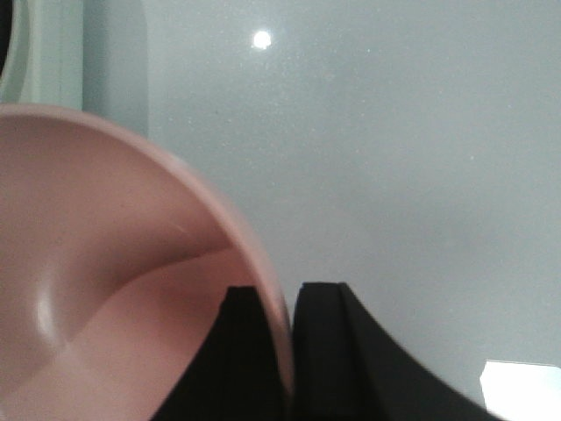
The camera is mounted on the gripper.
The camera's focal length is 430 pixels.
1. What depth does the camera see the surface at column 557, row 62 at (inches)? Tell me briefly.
The camera sees the surface at column 557, row 62 at a depth of 7.8 inches.
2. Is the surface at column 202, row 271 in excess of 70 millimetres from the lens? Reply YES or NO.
YES.
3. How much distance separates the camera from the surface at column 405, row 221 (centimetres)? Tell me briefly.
The surface at column 405, row 221 sits 20.9 centimetres from the camera.
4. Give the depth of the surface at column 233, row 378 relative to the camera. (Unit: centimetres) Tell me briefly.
Looking through the camera, the surface at column 233, row 378 is about 7.9 centimetres away.
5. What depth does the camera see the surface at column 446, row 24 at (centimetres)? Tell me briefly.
The distance between the lens and the surface at column 446, row 24 is 21.3 centimetres.
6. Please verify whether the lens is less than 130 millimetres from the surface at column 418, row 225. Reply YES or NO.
NO.
